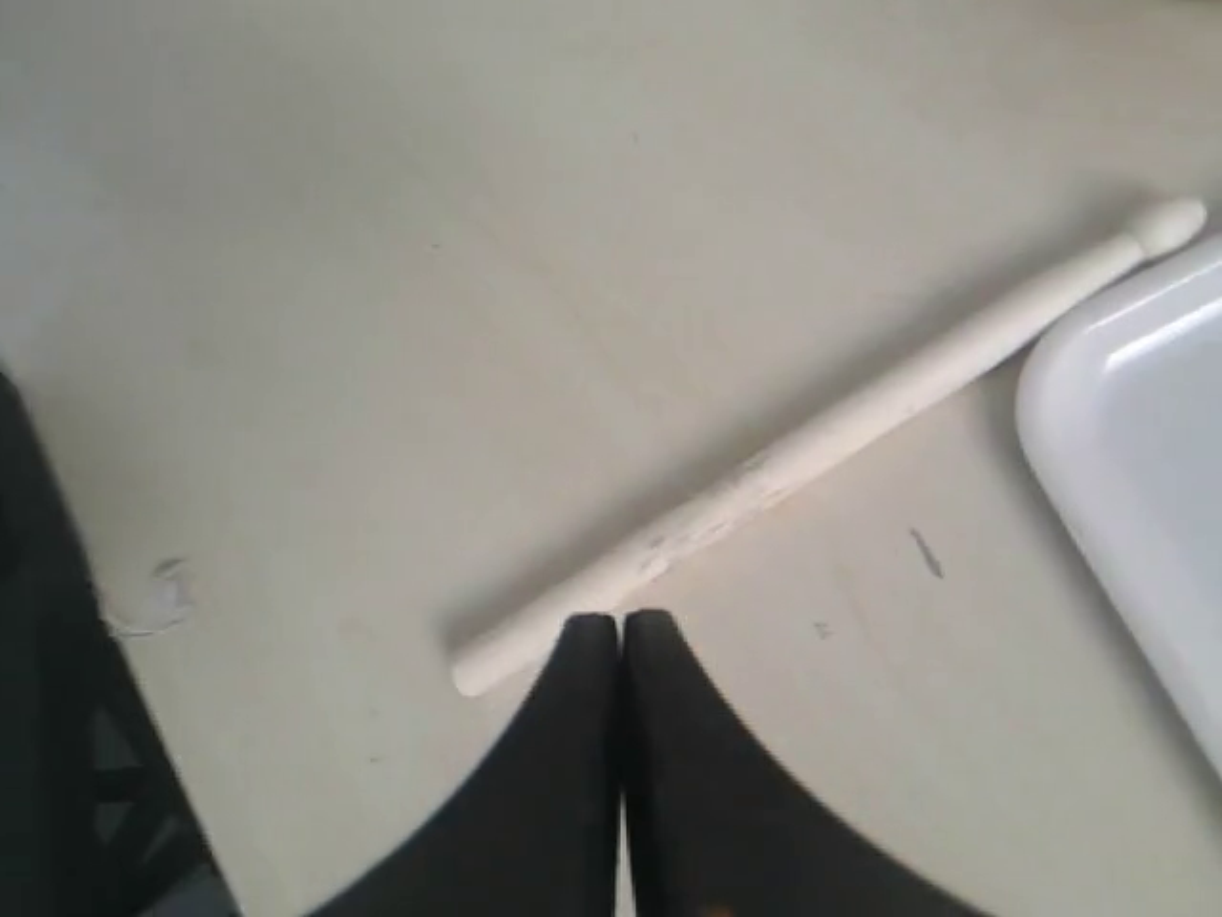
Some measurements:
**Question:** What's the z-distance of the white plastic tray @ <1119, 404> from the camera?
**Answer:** 0.232 m.

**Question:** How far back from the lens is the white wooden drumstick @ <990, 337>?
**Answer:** 0.246 m.

